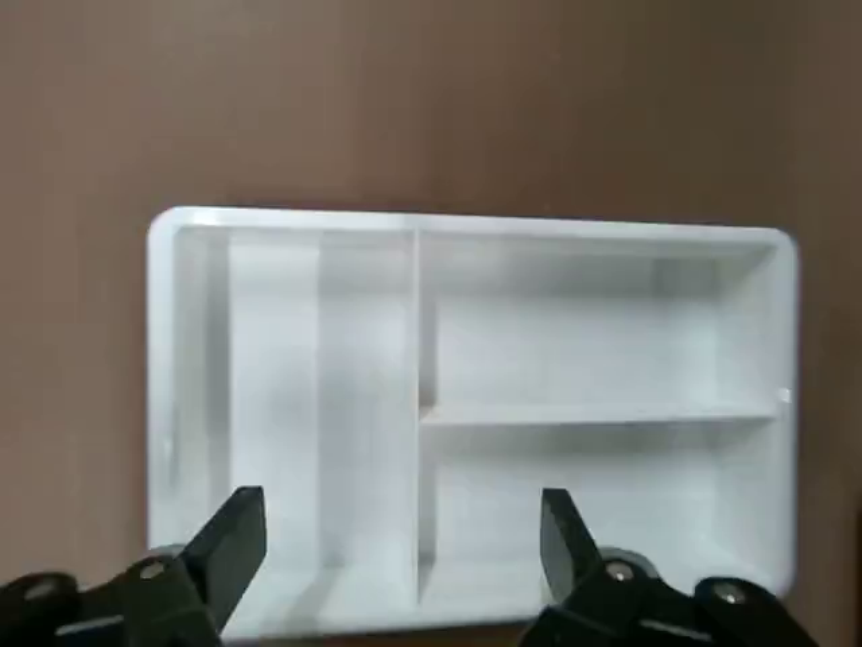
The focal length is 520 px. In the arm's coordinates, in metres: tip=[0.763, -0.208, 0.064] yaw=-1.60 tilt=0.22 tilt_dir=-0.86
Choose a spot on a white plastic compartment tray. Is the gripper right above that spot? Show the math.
White plastic compartment tray: pixel (406, 371)
Spot straight below the gripper: (392, 458)
Error right in the picture ~ 0.005 m
Error up in the picture ~ 0.035 m
Picture right, in the arm's axes = (cos(yaw), sin(yaw)) = (cos(-1.60), sin(-1.60)) = (-0.029, -1.000)
Picture up, in the arm's axes = (-sin(yaw), cos(yaw)) = (1.000, -0.029)
Move = error right * picture right + error up * picture up = 0.005 * (-0.029, -1.000) + 0.035 * (1.000, -0.029) = (0.035, -0.006) m
Target = tip + move = (0.763, -0.208) + (0.035, -0.006) = (0.798, -0.214) m
Length of the move = sqrt(0.035**2 + (-0.006)**2) = 0.036 m
Lined up (within 0.02 m)? 0.036 >= 0.02, so no
